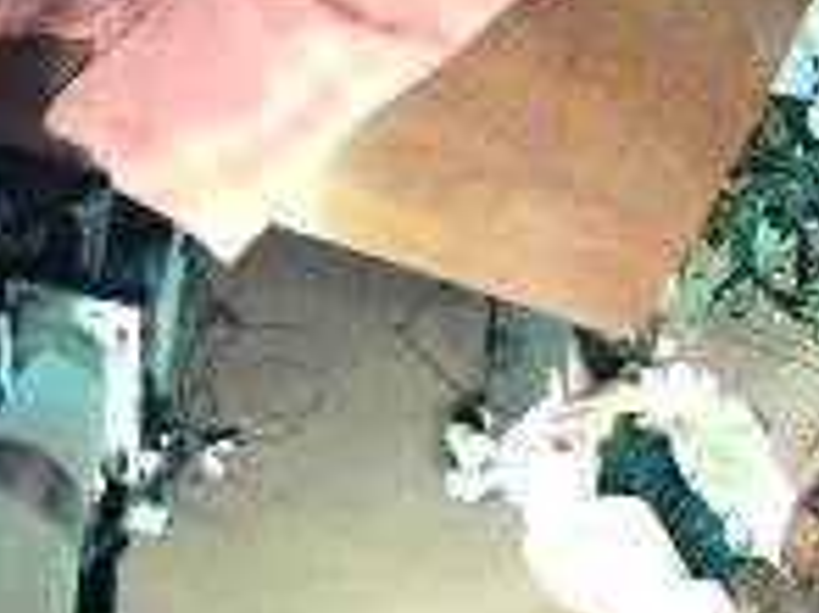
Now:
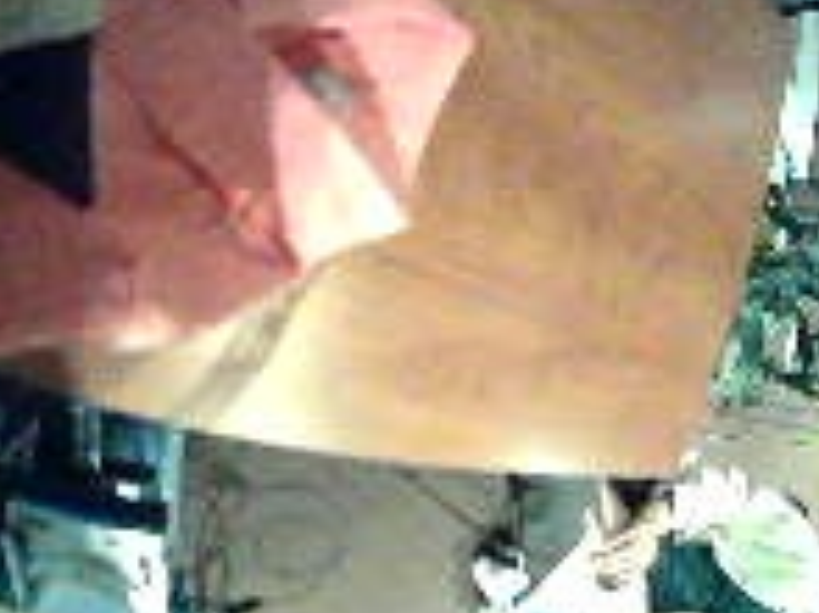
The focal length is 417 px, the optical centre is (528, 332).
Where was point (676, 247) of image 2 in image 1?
[663, 106]
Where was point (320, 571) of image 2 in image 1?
[303, 414]
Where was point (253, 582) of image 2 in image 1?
[236, 417]
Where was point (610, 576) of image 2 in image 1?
[563, 438]
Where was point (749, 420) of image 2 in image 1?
[736, 336]
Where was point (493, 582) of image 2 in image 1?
[465, 447]
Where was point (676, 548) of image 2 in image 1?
[635, 431]
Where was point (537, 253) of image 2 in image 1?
[514, 75]
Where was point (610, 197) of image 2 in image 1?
[597, 39]
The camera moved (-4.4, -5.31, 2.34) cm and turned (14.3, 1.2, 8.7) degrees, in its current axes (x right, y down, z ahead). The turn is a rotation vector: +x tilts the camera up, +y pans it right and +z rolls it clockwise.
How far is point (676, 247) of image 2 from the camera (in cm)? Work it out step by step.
Same point in image 1: (663, 106)
Lens distortion: too large to triangulate
Depth: about 36.0 cm
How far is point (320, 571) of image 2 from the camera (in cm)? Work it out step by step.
Same point in image 1: (303, 414)
Lens distortion: too large to triangulate
Depth: about 98.5 cm
